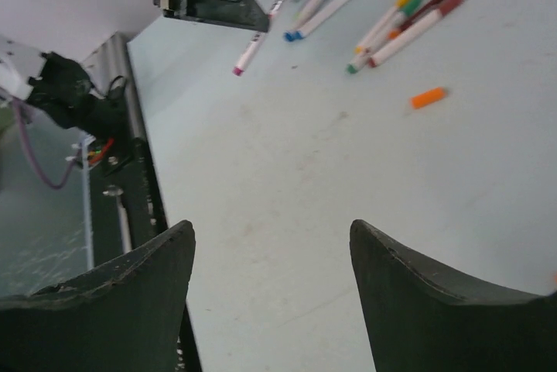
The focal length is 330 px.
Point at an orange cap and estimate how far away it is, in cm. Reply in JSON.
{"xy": [432, 96], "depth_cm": 34.0}
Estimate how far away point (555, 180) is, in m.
0.269
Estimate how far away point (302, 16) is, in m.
0.470
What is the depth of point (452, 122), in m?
0.326
